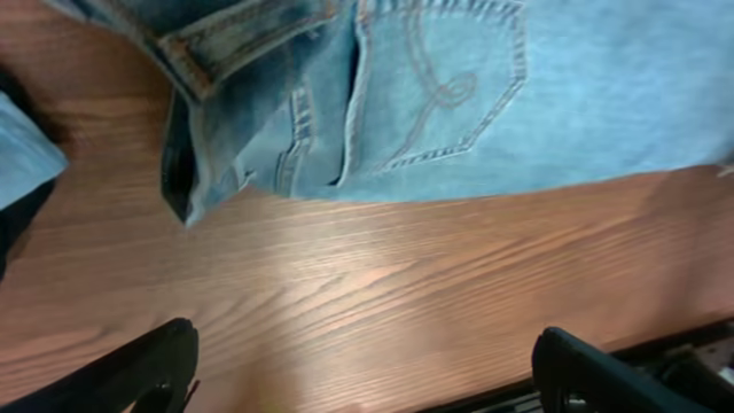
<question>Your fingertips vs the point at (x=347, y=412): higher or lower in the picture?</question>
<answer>higher</answer>
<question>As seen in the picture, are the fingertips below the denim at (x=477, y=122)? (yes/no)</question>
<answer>yes</answer>
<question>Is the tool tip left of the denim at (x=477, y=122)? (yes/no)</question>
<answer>yes</answer>
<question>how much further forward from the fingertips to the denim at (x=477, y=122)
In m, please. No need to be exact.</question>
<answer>0.20 m</answer>
